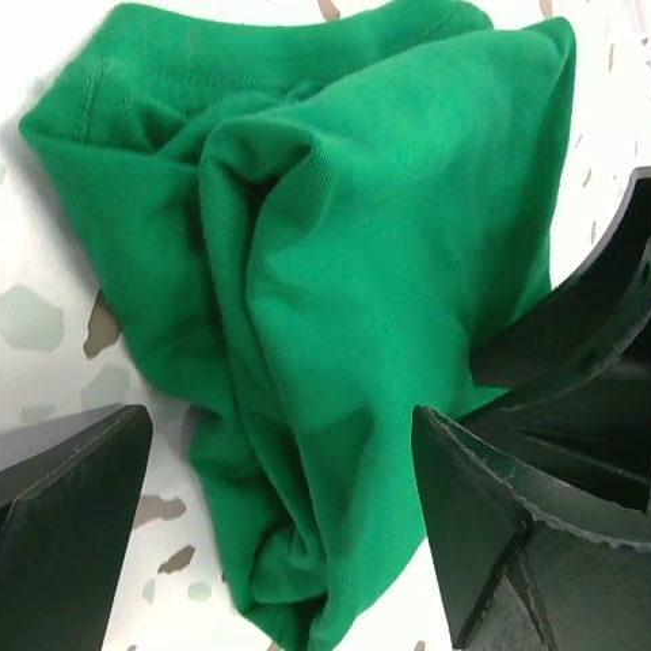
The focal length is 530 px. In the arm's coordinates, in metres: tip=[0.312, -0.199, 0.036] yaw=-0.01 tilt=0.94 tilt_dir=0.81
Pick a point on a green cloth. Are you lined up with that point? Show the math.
Green cloth: at (308, 209)
Spot straight below the gripper: (277, 417)
Offset right in the image ≈ -0.006 m (measured parallel to the ground, though from here the point appears right of the landing spot)
Offset up in the image ≈ 0.056 m
Image right, in the arm's axes = (cos(yaw), sin(yaw)) = (cos(-0.01), sin(-0.01)) = (1.000, -0.010)
Image up, in the arm's axes = (-sin(yaw), cos(yaw)) = (0.010, 1.000)
Move = offset right · image right + offset up · image up = -0.006 · (1.000, -0.010) + 0.056 · (0.010, 1.000) = (-0.005, 0.056) m
New position = tip + move = (0.312, -0.199) + (-0.005, 0.056) = (0.307, -0.143) m
Length of the move = √((-0.005)² + 0.056²) = 0.056 m
Lined up (within 0.02 m)? 0.056 ≥ 0.02, so no
